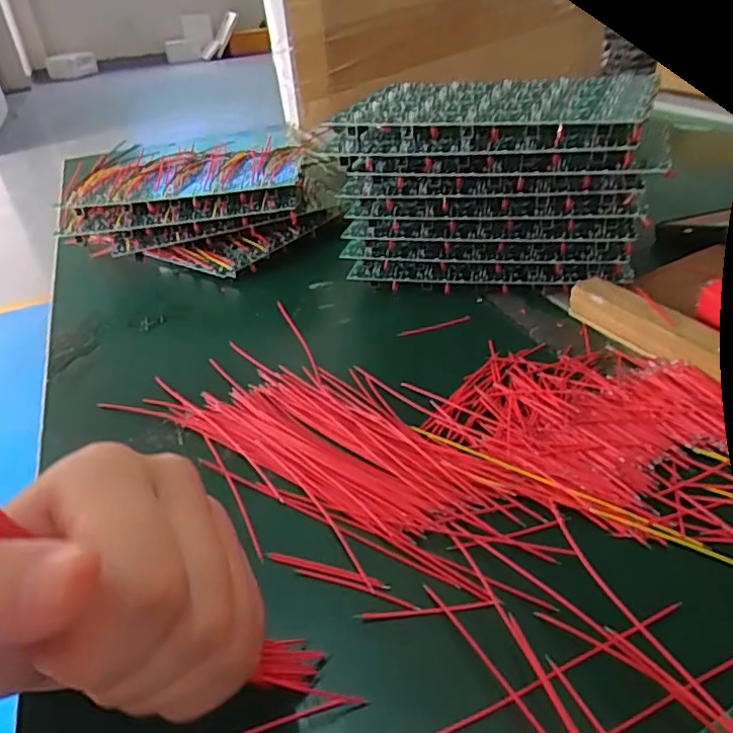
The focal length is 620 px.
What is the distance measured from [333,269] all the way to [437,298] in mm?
76

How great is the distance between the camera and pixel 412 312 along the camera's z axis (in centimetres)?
41.4

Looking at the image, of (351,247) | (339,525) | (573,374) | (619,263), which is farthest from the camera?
(351,247)

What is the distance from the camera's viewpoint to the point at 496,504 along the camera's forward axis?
24.8 centimetres

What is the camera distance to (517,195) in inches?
13.99

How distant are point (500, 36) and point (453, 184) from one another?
61.0 cm

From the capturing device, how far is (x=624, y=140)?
31.0 centimetres

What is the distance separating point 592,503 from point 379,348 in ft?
0.684

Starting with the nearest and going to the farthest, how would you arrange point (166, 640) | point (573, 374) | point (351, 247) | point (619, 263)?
point (166, 640)
point (573, 374)
point (619, 263)
point (351, 247)

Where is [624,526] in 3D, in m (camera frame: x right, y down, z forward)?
(0.097, 0.060, 0.233)

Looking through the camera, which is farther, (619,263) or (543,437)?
(619,263)

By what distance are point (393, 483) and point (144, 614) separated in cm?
14.9

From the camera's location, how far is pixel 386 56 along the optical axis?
32.88 inches

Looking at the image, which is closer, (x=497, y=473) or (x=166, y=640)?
(x=166, y=640)

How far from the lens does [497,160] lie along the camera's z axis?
1.122ft

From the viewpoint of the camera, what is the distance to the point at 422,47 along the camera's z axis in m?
0.839

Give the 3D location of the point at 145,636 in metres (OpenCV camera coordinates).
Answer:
(-0.046, 0.056, 0.129)

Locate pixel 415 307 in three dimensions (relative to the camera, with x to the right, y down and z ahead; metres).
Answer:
(0.033, -0.039, 0.413)

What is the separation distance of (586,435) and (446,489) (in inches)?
2.68

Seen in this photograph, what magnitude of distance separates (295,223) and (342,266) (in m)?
0.085

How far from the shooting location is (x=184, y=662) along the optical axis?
139 millimetres

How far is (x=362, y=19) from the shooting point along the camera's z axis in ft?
2.592
